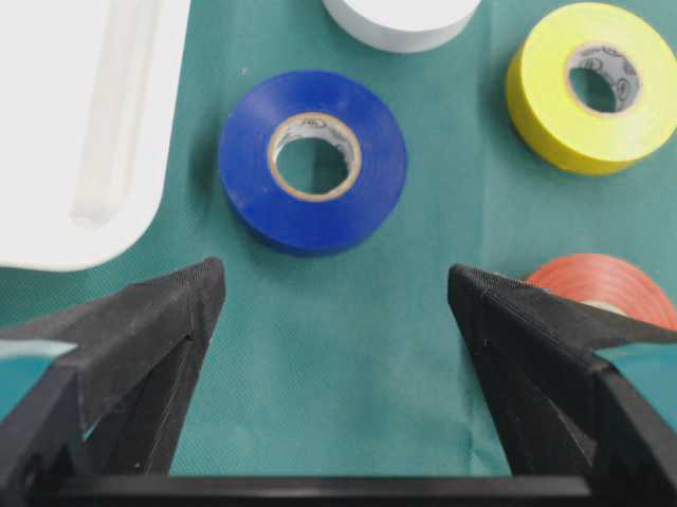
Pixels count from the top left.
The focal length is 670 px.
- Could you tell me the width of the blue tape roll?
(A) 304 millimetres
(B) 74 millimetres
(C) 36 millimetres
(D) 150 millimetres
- (B) 74 millimetres
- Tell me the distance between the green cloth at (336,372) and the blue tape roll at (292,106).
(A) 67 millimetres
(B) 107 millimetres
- (B) 107 millimetres
